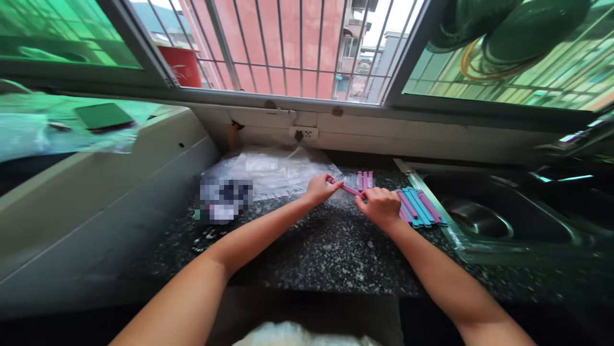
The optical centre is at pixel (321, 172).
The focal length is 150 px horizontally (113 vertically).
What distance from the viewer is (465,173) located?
62.0 cm

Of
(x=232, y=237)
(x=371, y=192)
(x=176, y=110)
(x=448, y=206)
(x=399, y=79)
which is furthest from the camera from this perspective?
(x=448, y=206)

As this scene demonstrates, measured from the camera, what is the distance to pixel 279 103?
0.526 meters

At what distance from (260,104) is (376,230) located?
2.084ft

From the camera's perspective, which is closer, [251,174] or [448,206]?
[251,174]

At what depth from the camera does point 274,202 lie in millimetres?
423

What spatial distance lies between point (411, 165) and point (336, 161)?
0.320 m

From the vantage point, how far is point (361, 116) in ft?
1.839

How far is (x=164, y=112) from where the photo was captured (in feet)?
1.344

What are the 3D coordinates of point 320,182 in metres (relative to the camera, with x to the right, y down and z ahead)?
(-0.002, 0.031, 0.365)

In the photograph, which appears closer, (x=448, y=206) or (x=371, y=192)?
(x=371, y=192)

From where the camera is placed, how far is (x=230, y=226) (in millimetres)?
351

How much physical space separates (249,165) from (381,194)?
0.422 metres

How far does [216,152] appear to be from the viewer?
1.841 ft

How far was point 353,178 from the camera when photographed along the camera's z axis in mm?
523

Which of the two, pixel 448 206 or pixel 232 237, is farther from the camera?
pixel 448 206

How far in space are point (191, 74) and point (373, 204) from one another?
1.345 metres

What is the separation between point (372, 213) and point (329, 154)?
0.416m

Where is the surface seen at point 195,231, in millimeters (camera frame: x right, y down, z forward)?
(-283, 173, 340)

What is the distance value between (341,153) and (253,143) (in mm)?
380

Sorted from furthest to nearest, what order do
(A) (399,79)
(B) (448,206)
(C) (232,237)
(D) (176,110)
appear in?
(B) (448,206) → (A) (399,79) → (D) (176,110) → (C) (232,237)

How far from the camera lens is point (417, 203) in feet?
1.430

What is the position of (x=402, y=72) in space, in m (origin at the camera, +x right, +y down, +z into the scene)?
(0.259, -0.425, 0.479)
